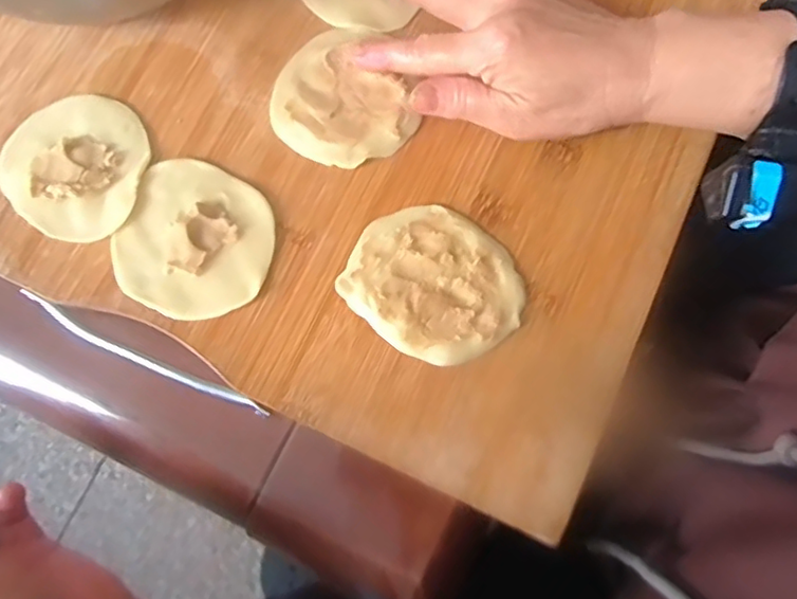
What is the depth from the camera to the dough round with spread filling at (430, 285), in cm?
31.8
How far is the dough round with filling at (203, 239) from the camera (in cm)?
31.6
